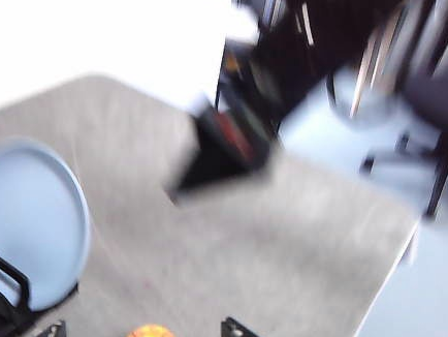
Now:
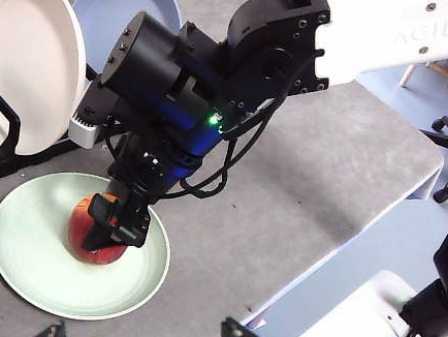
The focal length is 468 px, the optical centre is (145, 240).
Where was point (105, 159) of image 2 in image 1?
out of view
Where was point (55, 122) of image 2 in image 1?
out of view
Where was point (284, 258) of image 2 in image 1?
out of view
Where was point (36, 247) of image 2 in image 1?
out of view
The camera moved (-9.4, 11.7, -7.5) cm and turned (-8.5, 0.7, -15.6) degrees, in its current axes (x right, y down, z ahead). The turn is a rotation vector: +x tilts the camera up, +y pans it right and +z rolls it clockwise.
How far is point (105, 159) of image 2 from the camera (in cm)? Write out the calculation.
In image 1: out of view, so can't triangulate
Depth by eye ≈ 63.7 cm
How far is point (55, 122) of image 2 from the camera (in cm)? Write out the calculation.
In image 1: out of view, so can't triangulate
Depth by eye ≈ 53.9 cm
